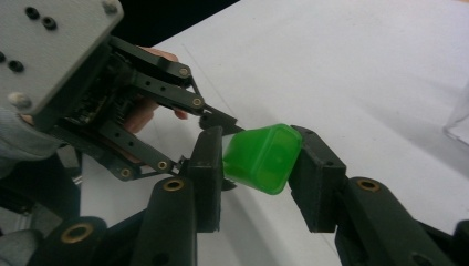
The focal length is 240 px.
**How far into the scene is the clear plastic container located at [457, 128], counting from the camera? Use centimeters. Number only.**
19.0

